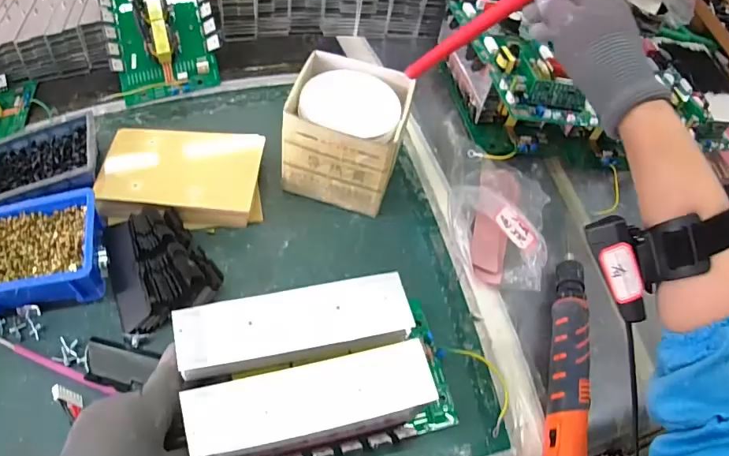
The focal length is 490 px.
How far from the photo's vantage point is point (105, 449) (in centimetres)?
25.0

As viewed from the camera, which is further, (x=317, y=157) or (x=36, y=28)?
(x=36, y=28)

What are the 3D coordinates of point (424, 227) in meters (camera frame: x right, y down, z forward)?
(0.063, -0.002, 0.507)

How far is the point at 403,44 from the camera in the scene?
0.70 metres

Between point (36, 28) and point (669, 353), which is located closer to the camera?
point (669, 353)

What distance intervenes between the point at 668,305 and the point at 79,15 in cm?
71.2

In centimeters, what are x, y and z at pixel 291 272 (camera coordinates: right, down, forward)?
(-6.8, 4.1, 44.8)

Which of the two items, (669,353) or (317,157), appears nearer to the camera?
(669,353)

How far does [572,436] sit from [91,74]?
0.71 metres

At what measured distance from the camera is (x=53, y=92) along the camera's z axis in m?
0.56

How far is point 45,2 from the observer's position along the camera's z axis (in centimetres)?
54.7

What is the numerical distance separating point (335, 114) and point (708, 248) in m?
0.32

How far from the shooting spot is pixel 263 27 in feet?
2.11

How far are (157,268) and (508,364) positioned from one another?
0.33m

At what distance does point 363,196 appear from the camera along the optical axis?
0.48 meters

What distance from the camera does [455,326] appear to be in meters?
0.45

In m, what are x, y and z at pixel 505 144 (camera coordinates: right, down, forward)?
(0.186, -0.111, 0.609)

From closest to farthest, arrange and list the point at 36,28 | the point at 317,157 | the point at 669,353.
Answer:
the point at 669,353 → the point at 317,157 → the point at 36,28

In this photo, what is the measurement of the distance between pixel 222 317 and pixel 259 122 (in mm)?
304

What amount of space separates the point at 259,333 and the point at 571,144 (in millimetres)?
517

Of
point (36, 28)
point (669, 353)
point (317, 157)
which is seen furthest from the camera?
point (36, 28)

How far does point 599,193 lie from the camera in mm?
594

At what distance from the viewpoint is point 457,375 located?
420mm
